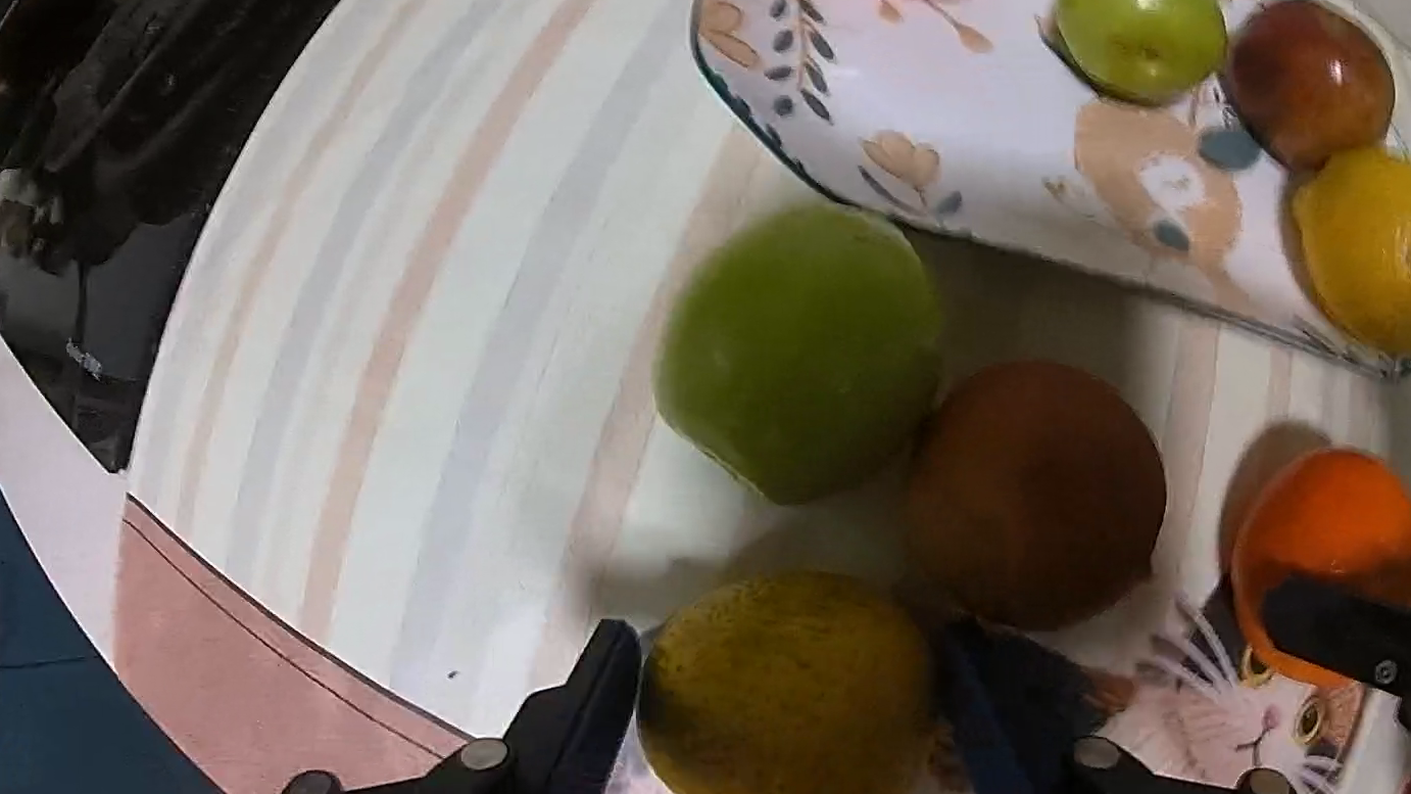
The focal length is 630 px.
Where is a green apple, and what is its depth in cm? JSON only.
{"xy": [799, 345], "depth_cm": 10.1}
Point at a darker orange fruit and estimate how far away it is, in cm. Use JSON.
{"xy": [1316, 503], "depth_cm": 10.7}
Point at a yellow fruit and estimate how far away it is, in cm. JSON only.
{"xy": [788, 692], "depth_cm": 9.4}
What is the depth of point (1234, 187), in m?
0.149
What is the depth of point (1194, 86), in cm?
13.0
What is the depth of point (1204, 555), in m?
0.146
